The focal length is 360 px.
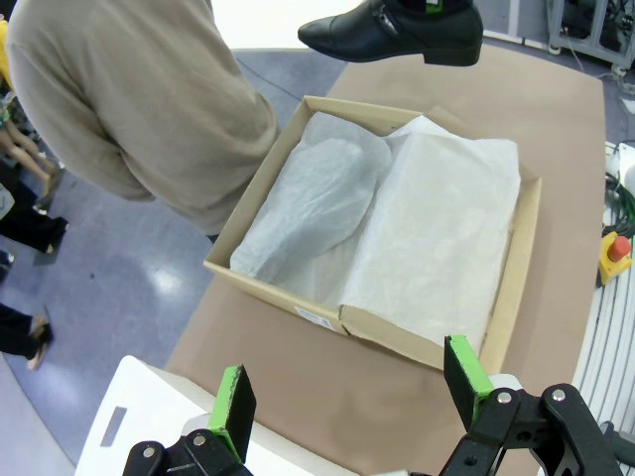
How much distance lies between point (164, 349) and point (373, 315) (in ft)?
5.14

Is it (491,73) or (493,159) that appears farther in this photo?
(491,73)

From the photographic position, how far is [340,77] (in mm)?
761

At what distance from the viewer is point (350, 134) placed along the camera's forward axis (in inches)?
22.07

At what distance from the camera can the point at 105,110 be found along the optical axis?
1.537 ft

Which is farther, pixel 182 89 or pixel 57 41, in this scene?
pixel 182 89

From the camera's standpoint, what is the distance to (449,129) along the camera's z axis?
54.6cm

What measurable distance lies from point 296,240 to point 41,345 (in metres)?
2.43

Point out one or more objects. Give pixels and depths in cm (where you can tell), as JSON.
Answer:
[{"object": "pointed black shoe", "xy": [397, 33], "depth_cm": 38.2}, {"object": "box", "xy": [288, 307]}]

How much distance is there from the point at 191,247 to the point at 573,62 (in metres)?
2.58

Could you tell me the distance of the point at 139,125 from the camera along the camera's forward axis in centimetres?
50.8

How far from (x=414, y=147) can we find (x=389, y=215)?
0.12m

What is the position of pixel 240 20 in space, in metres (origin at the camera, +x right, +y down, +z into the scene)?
(-0.263, -0.763, 1.048)

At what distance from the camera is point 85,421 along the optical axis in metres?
1.61

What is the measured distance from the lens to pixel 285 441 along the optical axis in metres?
0.44

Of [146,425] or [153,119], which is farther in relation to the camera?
[153,119]

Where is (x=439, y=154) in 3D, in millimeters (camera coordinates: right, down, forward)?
(177, -130, 495)

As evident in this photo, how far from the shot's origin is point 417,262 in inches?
17.62
